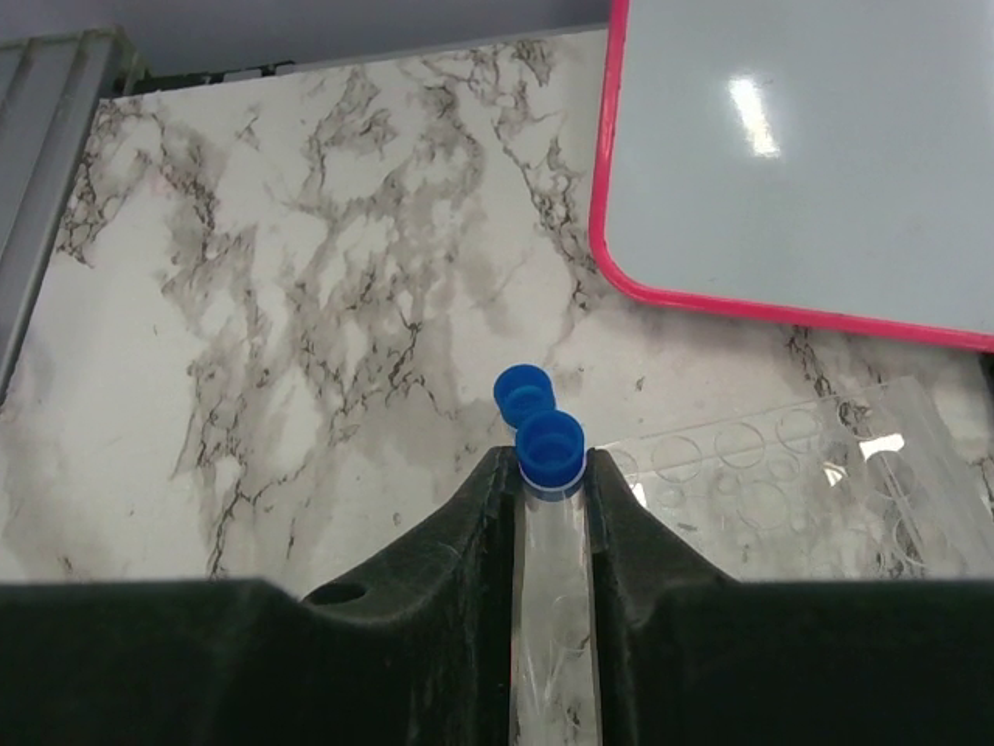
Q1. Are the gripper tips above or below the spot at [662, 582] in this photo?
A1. The gripper tips appear above the spot at [662, 582] in the photo.

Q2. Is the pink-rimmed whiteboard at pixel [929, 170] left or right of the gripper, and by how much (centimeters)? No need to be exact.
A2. Close to 12 cm to the right.

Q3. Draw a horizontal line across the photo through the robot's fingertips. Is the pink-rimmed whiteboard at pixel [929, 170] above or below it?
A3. In the photo, the pink-rimmed whiteboard at pixel [929, 170] is above the robot's fingertips.

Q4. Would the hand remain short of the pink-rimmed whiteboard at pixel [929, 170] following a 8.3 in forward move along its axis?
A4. no

